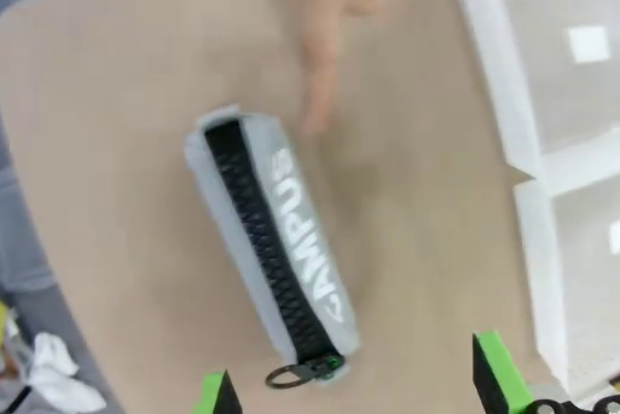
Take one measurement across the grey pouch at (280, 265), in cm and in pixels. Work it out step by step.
True span ≈ 20.5 cm
Endpoints: (225, 110), (321, 379)
Span in pixels = √((321 − 225)² + (379 − 110)²) = 286 px
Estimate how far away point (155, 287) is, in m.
0.370
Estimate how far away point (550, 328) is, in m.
0.382
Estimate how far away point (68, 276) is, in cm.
35.6
